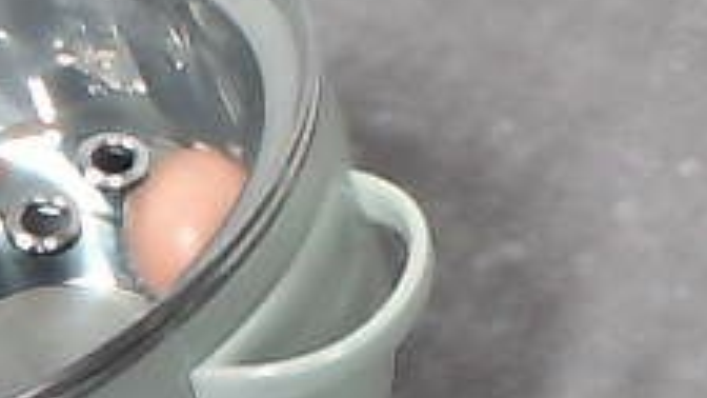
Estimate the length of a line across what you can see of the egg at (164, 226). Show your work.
Physical size ≈ 4.4 cm
Opposite edges: (132, 267), (223, 154)
Size in pixels = √((223 - 132)² + (267 - 154)²) = 145 px
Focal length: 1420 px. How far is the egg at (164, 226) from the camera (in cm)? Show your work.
Distance from the camera = focal length × physical size / size in pixels = 1420 × 4.4 / 145 = 43.1 cm
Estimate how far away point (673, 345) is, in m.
0.47
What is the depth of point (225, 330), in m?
0.32
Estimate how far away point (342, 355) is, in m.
0.32
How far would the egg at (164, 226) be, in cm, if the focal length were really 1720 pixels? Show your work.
Distance from the camera = focal length × physical size / size in pixels = 1720 × 4.4 / 145 = 52.2 cm
